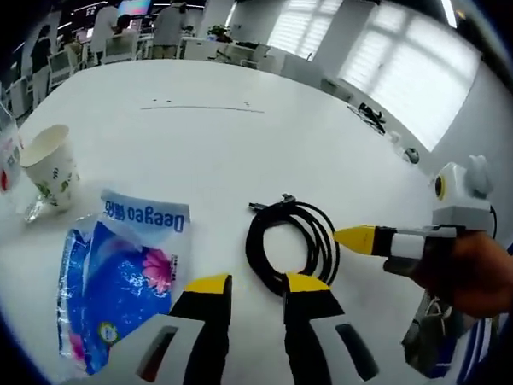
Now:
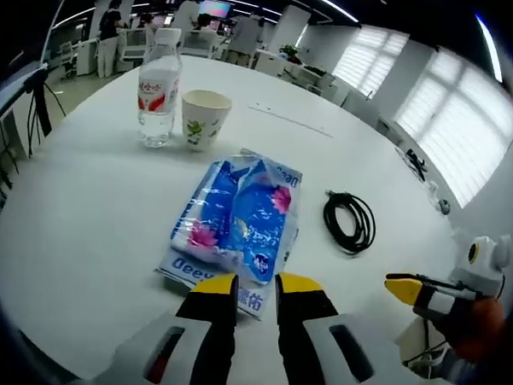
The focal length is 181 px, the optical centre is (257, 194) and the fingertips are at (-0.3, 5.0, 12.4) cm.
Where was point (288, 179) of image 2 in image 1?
[168, 222]
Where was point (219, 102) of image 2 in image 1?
[52, 143]
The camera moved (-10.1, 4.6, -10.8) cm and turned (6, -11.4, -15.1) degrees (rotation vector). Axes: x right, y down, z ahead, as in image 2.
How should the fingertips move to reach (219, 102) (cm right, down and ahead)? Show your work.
Match in image 1: (52, 143)
Lens distortion: too large to triangulate
Estimated depth ≈ 24.6 cm
Right of the camera ≈ -5.7 cm
Down from the camera ≈ -14.0 cm
Offset = (right, down, depth) - fingertips = (-5.7, -14.0, 24.6) - (-0.3, 5.0, 12.4) = (-5.4, -19.0, 12.2) cm
Between the fingers? no
